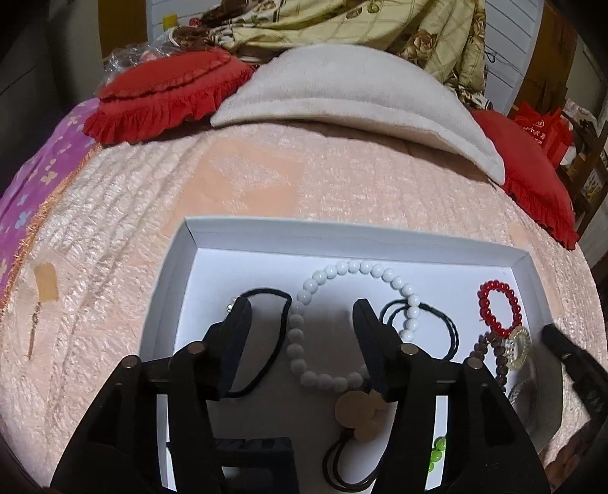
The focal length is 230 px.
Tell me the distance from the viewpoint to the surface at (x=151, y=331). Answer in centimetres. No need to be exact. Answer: Approx. 11 cm
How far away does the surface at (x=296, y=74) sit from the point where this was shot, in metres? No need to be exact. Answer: Approx. 0.24 m
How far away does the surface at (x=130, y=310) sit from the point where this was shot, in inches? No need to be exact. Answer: Approx. 5 in
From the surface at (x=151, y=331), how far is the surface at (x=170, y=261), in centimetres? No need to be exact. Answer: Approx. 5 cm
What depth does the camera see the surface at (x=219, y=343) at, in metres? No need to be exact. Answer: Approx. 0.08 m
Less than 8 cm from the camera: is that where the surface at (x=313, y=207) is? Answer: Nope
